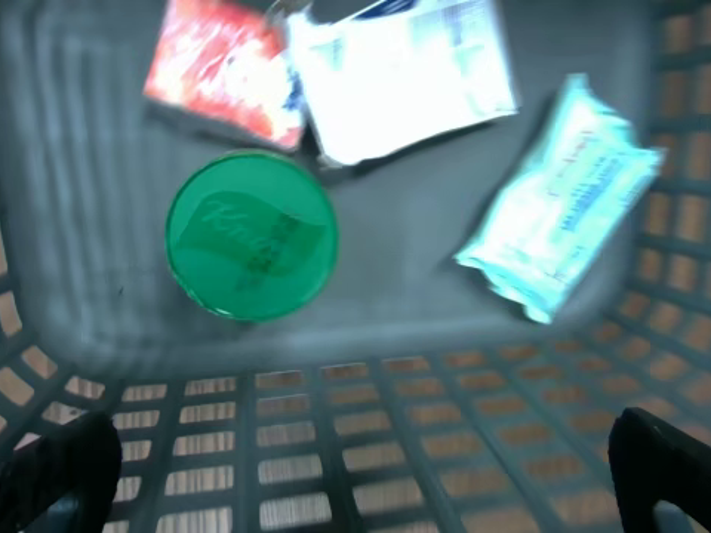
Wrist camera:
Question: The spot at pixel <156, 452> — depth? Round it. Answer in a sentence.
Answer: The picture puts the spot at pixel <156, 452> at a depth of 8 inches.

Question: Depth to the spot at pixel <536, 216>, please. Round it. Answer in a sentence.
Answer: Seen from the camera, the spot at pixel <536, 216> lies at a depth of 11 inches.

Question: Which is the closer of the two, the spot at pixel <504, 85> or the spot at pixel <280, 181>? Answer in a sentence.
Answer: Checking the spot at pixel <504, 85> against the spot at pixel <280, 181>, the one with less depth is the spot at pixel <280, 181>.

Question: Between the spot at pixel <52, 387> and the spot at pixel <569, 452>, what's closest to the camera? Answer in a sentence.
Answer: In the comparison between the spot at pixel <52, 387> and the spot at pixel <569, 452>, the closer to the camera is the spot at pixel <569, 452>.

